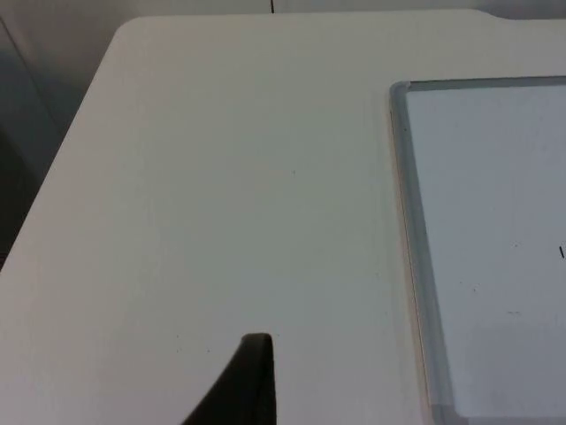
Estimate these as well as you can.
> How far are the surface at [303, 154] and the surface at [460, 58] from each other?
23.9 centimetres.
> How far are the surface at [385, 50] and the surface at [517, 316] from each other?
37.3 centimetres.
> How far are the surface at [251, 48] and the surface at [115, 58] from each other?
16.8 centimetres.
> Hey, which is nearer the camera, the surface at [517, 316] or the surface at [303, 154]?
The surface at [517, 316].
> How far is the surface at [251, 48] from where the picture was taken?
67.4 centimetres.
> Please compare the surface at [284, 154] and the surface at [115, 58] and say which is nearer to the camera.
The surface at [284, 154].
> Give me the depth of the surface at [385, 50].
65.6 centimetres.
